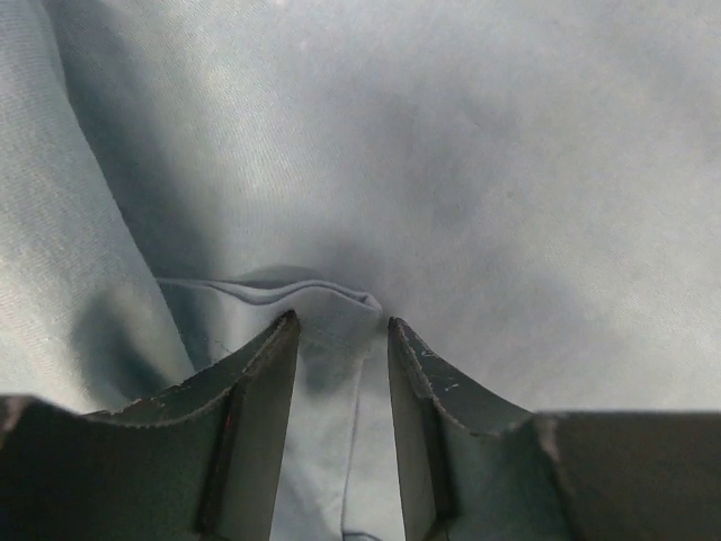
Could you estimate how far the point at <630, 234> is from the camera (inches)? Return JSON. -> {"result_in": 5.7}
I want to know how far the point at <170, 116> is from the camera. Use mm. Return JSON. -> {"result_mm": 128}
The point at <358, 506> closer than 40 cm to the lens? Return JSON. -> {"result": true}
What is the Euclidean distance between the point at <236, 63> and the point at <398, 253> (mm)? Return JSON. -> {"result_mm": 74}
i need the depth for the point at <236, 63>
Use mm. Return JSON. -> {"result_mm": 123}
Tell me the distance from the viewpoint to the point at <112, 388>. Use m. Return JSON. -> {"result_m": 0.111}
